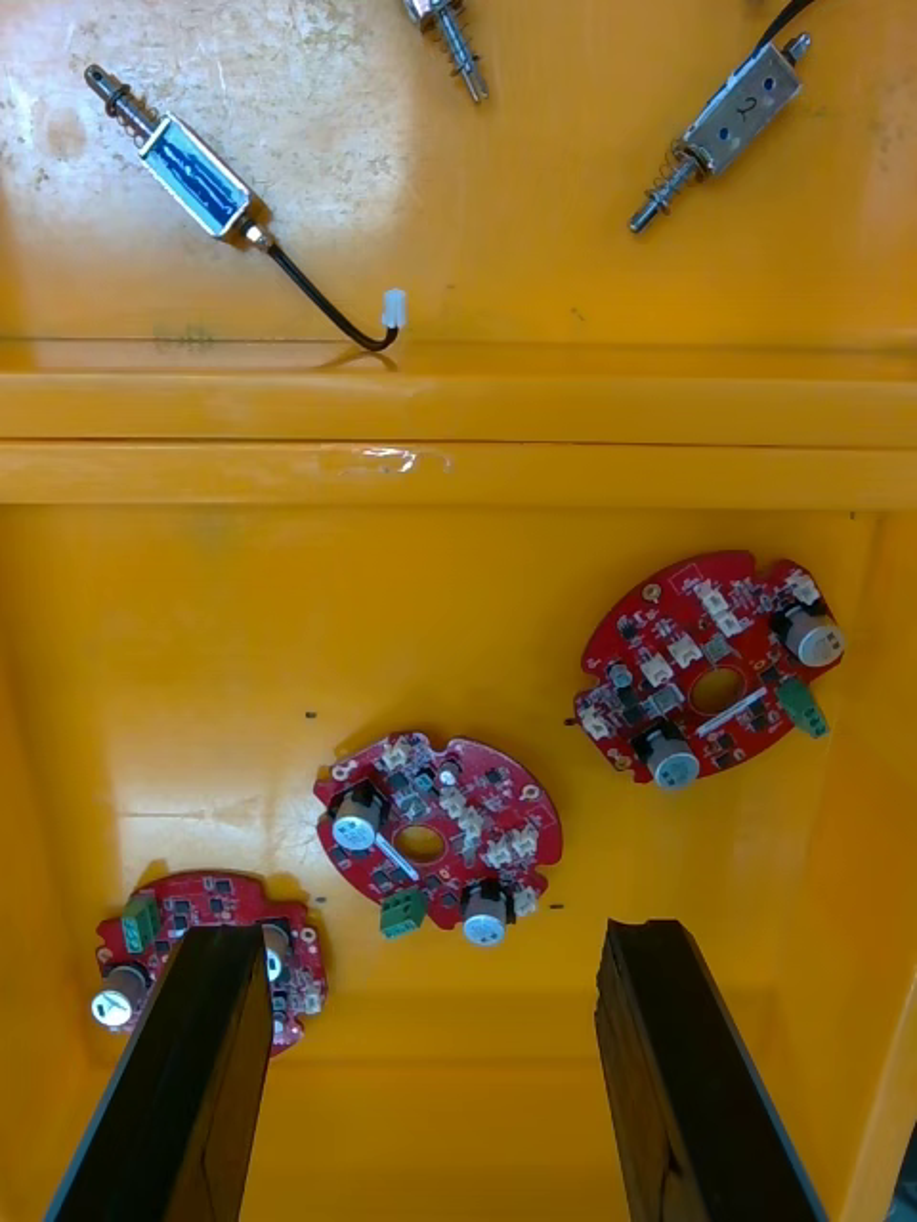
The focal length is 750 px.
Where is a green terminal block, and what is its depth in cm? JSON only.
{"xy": [400, 913], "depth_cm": 28.6}
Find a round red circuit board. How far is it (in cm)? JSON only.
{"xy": [476, 812], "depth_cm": 27.2}
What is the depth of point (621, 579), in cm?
25.5
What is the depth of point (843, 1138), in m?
0.274
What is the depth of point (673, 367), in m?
0.193
